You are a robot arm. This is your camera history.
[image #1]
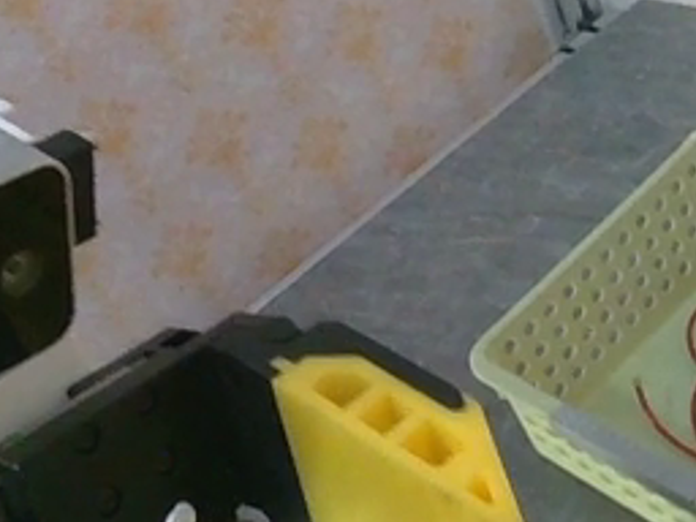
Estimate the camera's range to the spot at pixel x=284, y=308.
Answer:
roughly 78 cm
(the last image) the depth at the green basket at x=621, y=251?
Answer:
roughly 59 cm
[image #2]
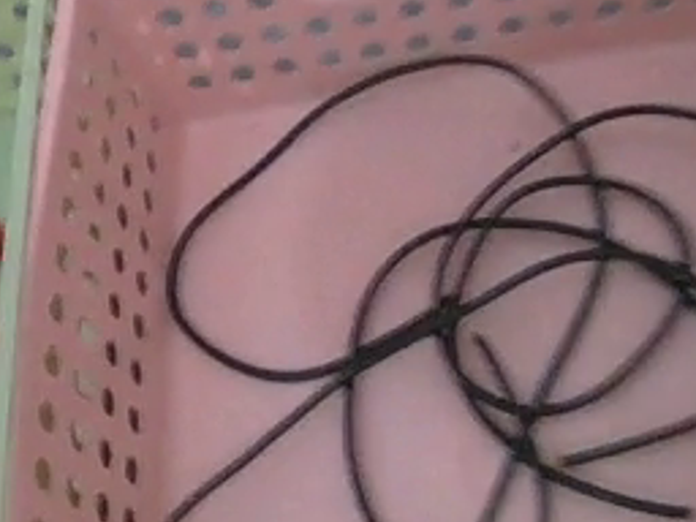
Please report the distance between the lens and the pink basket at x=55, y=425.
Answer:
roughly 26 cm
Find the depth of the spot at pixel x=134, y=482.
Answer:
roughly 29 cm
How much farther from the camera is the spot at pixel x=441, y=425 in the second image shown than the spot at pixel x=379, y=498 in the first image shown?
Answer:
9 cm
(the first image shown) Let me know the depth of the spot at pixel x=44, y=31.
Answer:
roughly 71 cm
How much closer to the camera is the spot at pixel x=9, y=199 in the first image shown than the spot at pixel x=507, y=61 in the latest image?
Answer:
17 cm
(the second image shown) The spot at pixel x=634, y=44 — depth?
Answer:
roughly 34 cm
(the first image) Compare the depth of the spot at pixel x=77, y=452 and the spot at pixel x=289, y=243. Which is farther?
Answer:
the spot at pixel x=289, y=243
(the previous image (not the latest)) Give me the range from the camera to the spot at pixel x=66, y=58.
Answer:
roughly 72 cm
